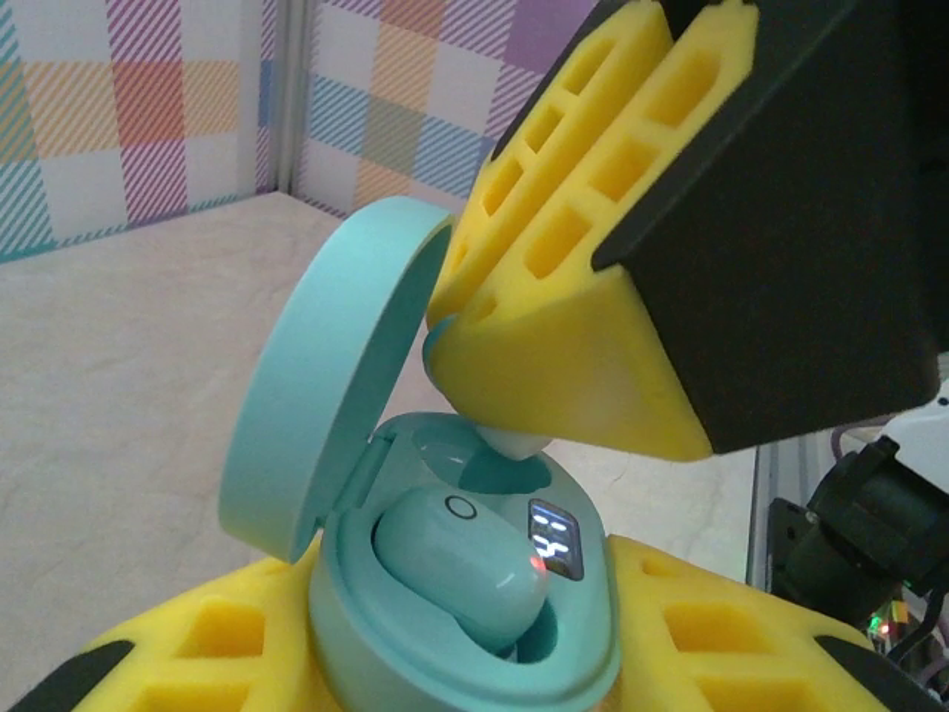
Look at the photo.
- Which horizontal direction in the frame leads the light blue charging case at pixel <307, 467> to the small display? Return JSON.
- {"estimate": "right"}
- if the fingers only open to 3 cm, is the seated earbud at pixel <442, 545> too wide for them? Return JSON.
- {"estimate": false}
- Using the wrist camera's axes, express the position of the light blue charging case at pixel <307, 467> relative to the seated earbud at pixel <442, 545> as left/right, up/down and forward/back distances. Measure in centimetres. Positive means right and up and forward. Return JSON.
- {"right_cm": -1.3, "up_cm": 1.0, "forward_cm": -0.6}
